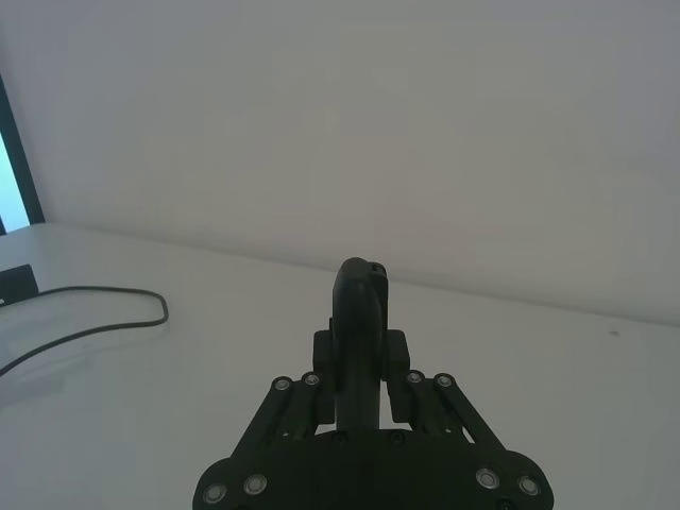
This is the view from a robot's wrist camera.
How far is the surface at (345, 223) located from the dark panel seen at (19, 160)? Answer in mm.
Answer: 610
Compute the depth of the dark panel seen at (19, 160) in camera coordinates. Answer in mm.
Answer: 737
Depth-wise, which is further back, the surface at (251, 48) or the surface at (607, 457)?
Answer: surface at (251, 48)
Which object has the greater depth, the surface at (544, 198) or the surface at (345, 223)?
Answer: surface at (345, 223)
